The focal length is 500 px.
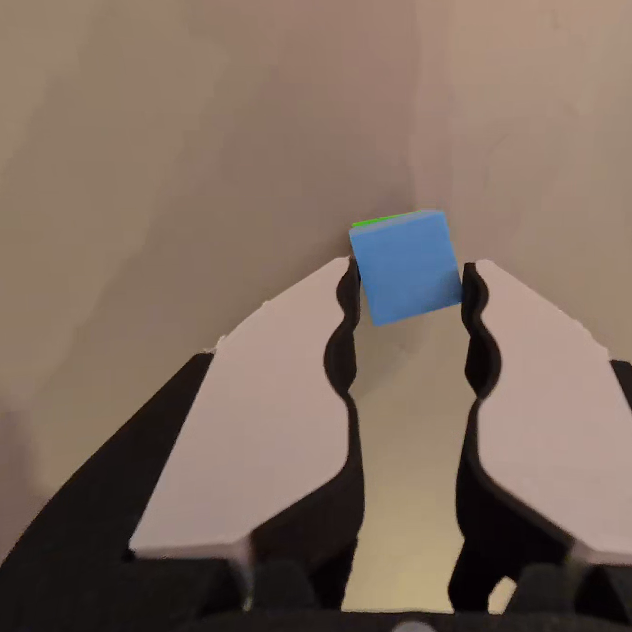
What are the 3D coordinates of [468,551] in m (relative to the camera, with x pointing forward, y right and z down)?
(0.229, 0.074, 0.111)

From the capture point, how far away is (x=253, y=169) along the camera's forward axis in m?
0.208

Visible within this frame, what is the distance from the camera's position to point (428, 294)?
0.426 ft

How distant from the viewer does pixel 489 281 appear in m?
0.109

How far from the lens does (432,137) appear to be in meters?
0.199

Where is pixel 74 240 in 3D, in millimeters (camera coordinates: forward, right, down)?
(219, -90, -30)

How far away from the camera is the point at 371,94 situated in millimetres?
198

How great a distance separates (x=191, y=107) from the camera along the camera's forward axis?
0.206 m

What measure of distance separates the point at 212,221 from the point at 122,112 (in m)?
0.051

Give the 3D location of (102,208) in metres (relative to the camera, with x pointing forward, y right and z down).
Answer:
(0.216, -0.079, -0.042)

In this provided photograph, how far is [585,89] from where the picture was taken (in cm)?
18.9

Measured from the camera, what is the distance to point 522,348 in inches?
3.51

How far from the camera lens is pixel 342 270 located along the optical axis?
0.119 metres
